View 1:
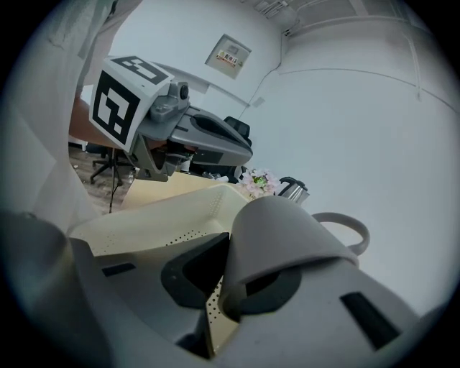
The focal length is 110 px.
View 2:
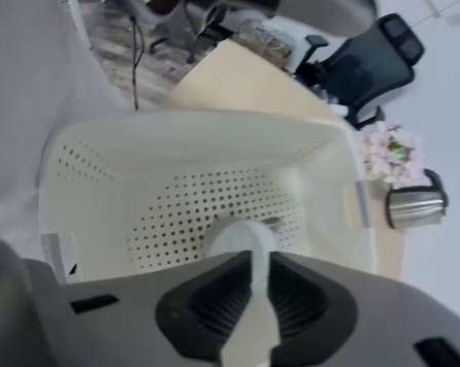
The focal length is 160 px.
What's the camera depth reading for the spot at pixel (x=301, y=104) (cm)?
About 32.0 centimeters
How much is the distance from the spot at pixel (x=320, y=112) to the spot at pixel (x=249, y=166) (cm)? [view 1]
About 87.0 centimeters
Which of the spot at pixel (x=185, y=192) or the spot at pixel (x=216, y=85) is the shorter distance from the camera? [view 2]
The spot at pixel (x=185, y=192)
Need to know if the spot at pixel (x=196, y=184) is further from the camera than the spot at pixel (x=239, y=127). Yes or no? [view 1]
No
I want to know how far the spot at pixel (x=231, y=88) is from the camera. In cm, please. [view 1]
About 112.7 centimeters
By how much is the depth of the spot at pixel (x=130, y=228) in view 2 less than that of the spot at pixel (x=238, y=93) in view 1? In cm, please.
97.9 centimeters
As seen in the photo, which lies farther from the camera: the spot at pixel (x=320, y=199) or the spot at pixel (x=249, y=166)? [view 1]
The spot at pixel (x=249, y=166)
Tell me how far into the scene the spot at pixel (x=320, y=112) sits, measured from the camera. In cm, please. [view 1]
About 62.6 centimeters
